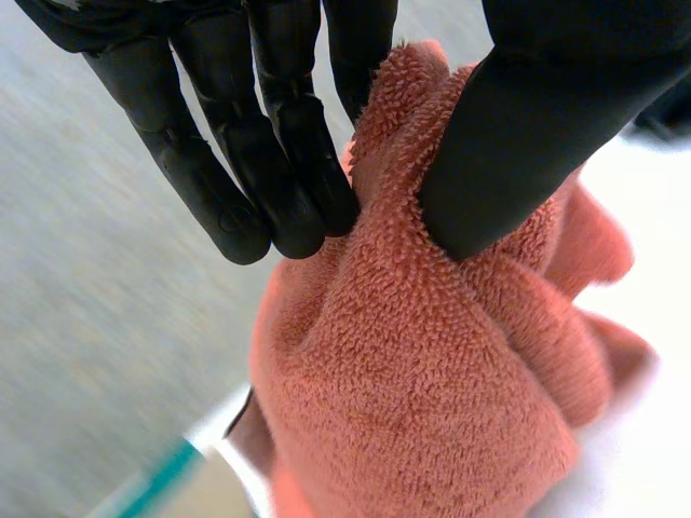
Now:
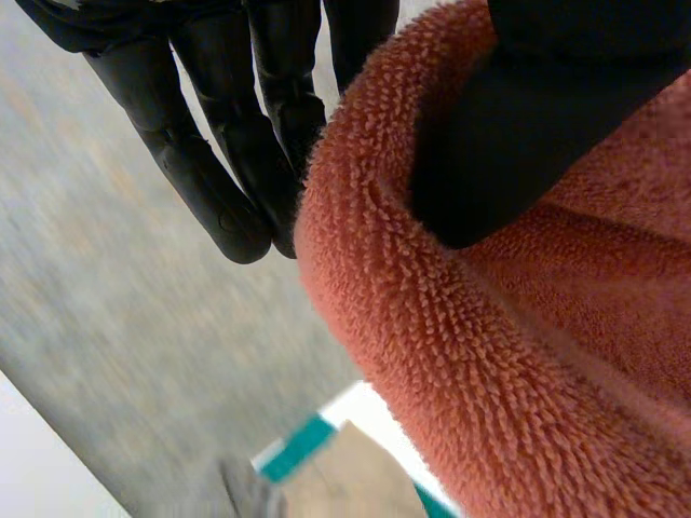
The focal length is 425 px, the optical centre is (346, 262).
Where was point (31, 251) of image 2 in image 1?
out of view
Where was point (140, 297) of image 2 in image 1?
out of view
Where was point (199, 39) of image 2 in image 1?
on the gripper
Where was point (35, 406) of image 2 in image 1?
out of view
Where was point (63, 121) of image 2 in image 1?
out of view
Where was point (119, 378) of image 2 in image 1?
out of view
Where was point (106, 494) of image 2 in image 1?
out of view
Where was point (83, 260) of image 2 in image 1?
out of view
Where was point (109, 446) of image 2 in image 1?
out of view
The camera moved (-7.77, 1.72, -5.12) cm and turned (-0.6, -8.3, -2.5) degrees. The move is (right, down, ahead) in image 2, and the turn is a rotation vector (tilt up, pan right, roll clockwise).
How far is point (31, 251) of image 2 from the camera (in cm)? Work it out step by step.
In image 1: out of view, so can't triangulate
Depth by eye ~ 55.7 cm
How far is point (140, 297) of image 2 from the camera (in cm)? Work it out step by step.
In image 1: out of view, so can't triangulate
Depth by eye ~ 59.2 cm
